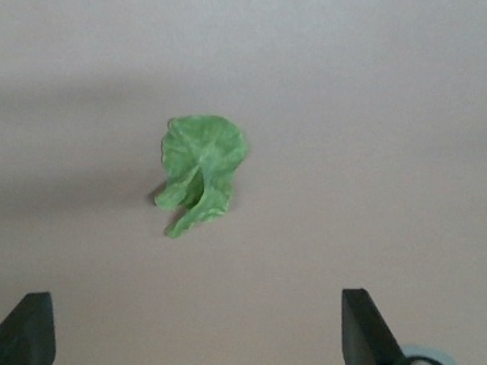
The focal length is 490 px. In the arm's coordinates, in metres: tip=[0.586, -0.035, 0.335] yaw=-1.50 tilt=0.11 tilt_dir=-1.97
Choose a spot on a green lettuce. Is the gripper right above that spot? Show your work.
Green lettuce: at (204, 147)
Where the gripper would land: (184, 122)
Gap right in the picture ≈ 0.019 m
Gap up in the picture ≈ -0.026 m
Picture right, in the arm's axes = (cos(yaw), sin(yaw)) = (cos(-1.50), sin(-1.50)) = (0.071, -0.997)
Picture up, in the arm's axes = (-sin(yaw), cos(yaw)) = (0.997, 0.071)
Move = gap right · picture right + gap up · picture up = 0.019 · (0.071, -0.997) + (-0.026) · (0.997, 0.071) = (-0.025, -0.021) m
Goal = tip + move = (0.586, -0.035) + (-0.025, -0.021) = (0.561, -0.056) m
Distance to move = √((-0.025)² + (-0.021)²) = 0.033 m
Lined up (within 0.02 m)? 0.033 ≥ 0.02, so no
